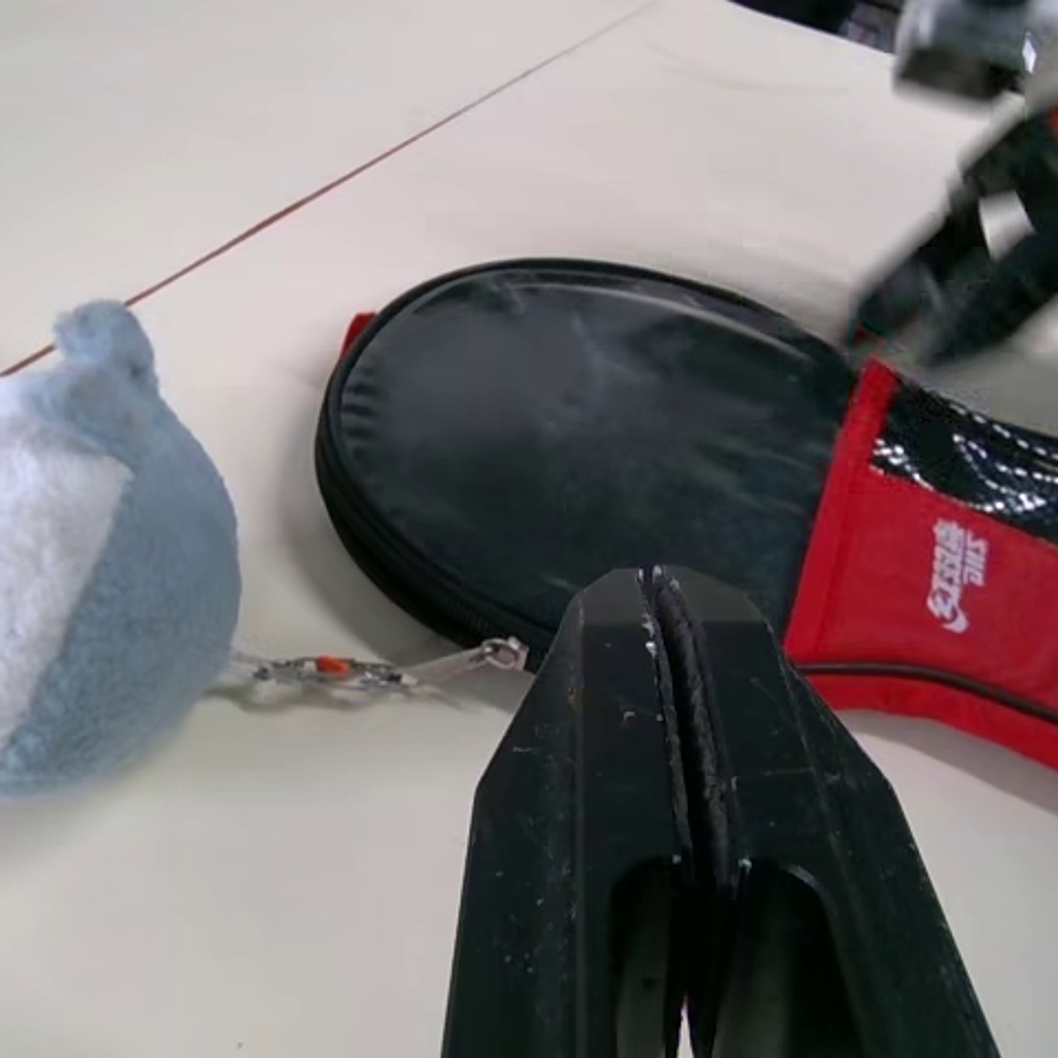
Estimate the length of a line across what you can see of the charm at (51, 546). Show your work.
True size ≈ 7.3 cm
Opposite edges: (51, 364), (51, 790)
Size in pixels = 790 - 364 = 426 px
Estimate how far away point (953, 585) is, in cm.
23.6
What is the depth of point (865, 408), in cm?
28.5
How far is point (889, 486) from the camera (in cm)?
26.1
